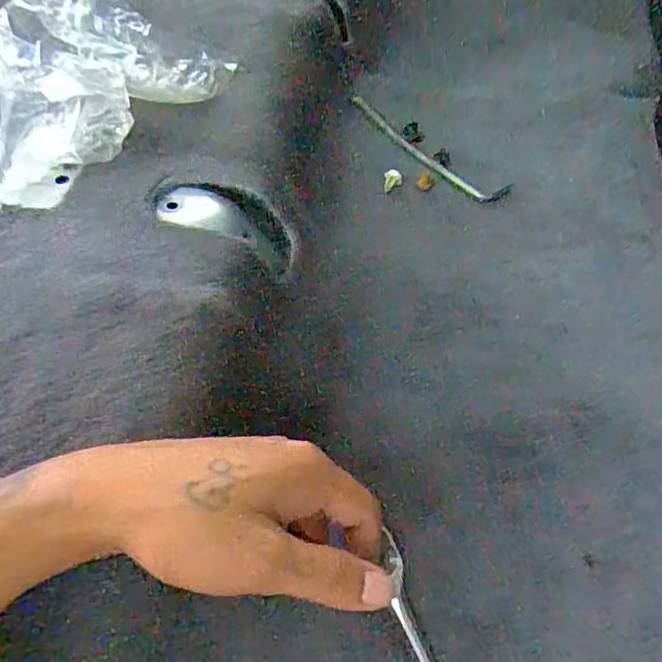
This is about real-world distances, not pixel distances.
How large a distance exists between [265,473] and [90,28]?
0.381 m

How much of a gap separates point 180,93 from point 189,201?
87 millimetres

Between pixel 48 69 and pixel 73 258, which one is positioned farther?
pixel 48 69

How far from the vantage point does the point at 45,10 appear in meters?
0.405

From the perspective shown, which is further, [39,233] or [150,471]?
[39,233]

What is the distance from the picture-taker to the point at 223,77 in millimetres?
439

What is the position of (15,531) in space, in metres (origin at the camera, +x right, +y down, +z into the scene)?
(-0.113, 0.072, 0.203)

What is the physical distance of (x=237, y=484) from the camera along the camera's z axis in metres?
0.220

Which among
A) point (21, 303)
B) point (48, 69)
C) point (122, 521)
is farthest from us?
point (48, 69)

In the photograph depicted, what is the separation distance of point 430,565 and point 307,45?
40.4cm

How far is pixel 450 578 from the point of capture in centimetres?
35.6

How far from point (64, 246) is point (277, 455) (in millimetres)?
219

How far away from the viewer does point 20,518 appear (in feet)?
0.666

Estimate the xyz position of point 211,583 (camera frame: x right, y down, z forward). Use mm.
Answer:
(-45, 96, 215)

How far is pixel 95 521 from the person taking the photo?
206mm

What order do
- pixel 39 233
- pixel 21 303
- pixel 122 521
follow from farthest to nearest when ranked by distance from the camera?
pixel 39 233, pixel 21 303, pixel 122 521

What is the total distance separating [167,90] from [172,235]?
0.121 meters

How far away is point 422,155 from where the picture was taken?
0.557 m

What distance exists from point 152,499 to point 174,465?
16mm

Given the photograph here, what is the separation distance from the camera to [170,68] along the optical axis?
0.436m

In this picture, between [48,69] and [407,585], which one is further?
[48,69]

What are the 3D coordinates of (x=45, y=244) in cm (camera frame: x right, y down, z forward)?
(-18.2, -5.5, 36.1)

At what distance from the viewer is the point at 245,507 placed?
21.7 cm
